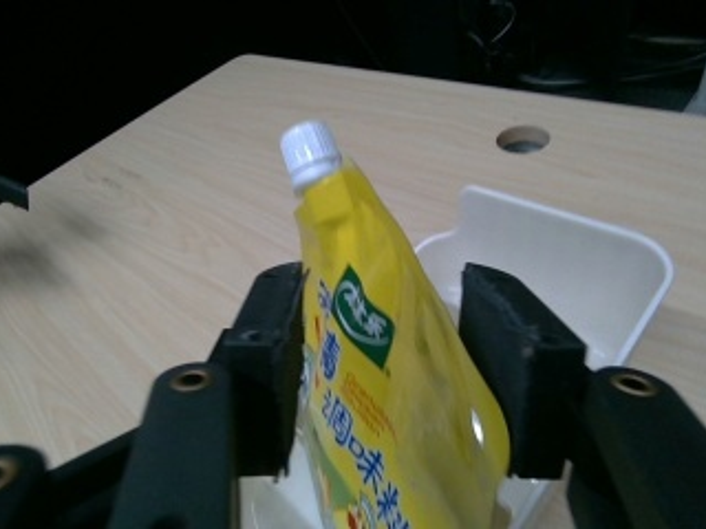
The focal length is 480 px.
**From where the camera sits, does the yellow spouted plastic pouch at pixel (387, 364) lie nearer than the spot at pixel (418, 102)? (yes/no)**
Yes.

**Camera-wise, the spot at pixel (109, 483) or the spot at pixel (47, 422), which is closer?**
The spot at pixel (109, 483).

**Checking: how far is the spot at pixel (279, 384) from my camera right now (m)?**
About 0.072 meters.

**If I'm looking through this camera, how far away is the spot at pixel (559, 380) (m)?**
About 0.073 meters.

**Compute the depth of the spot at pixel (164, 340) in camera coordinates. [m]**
About 0.384 meters.

